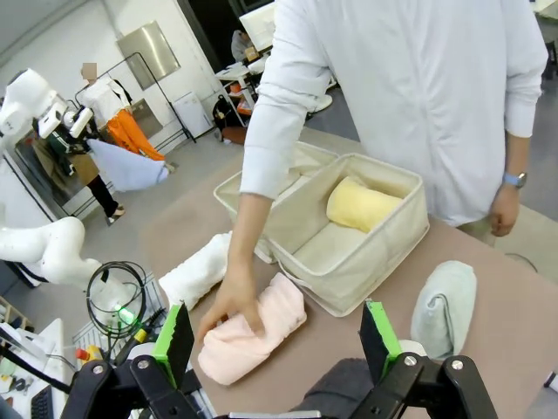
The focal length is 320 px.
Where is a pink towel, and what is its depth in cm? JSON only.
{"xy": [233, 351], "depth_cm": 51.6}
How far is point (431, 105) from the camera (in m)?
0.475
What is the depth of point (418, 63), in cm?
43.5
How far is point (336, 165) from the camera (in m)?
0.693
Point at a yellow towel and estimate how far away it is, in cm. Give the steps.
Location: (359, 207)
Opposite edges: (353, 227), (369, 189)
Size in the image = sqrt((369 - 353)^2 + (227 - 189)^2) = 41 px
Actual size ≈ 8.8 cm
Depth = focal length * actual size / size in the image = 320 * 8.8 / 41 = 68.7 cm
